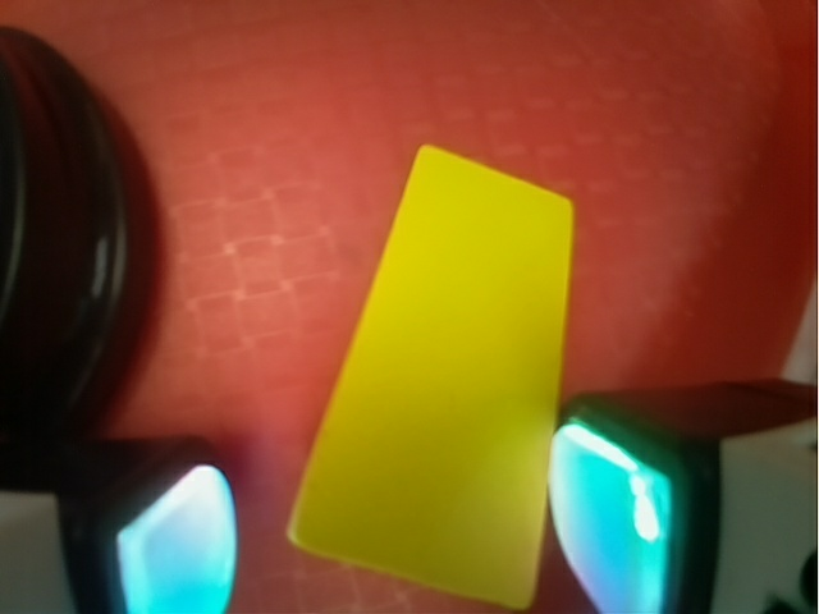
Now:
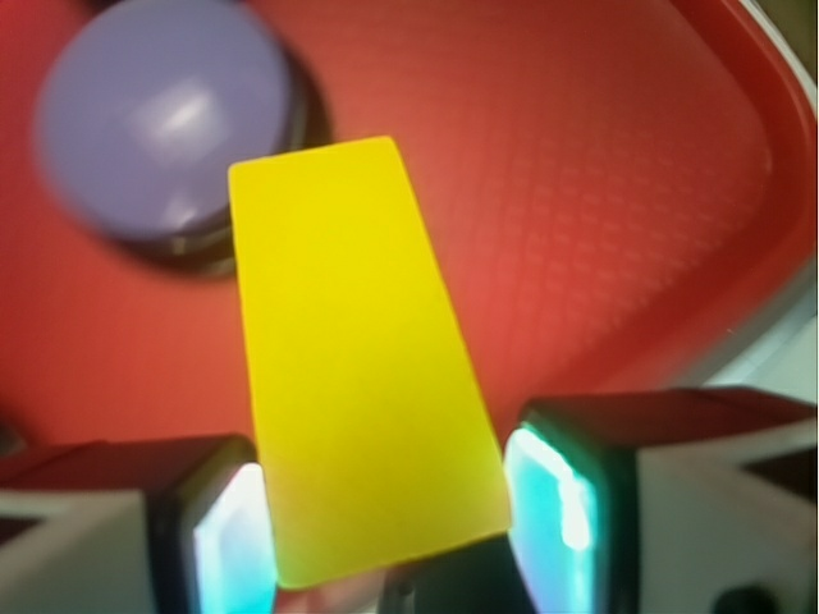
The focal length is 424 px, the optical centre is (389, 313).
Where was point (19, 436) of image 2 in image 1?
out of view
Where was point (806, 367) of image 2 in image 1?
out of view
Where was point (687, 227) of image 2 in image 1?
[718, 81]
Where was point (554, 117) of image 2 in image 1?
out of view
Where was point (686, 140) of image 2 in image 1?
out of view
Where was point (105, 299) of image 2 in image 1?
out of view
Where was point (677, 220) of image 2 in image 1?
[702, 75]
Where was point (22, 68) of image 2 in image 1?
out of view
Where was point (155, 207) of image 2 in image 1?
out of view
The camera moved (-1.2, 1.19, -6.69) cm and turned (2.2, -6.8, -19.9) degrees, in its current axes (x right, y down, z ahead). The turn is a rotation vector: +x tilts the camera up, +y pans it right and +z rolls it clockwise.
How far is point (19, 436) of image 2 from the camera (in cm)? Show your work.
In image 1: out of view, so can't triangulate
Depth by eye ≈ 14.2 cm
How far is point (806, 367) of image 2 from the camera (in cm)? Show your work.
In image 1: out of view, so can't triangulate
Depth by eye ≈ 13.4 cm
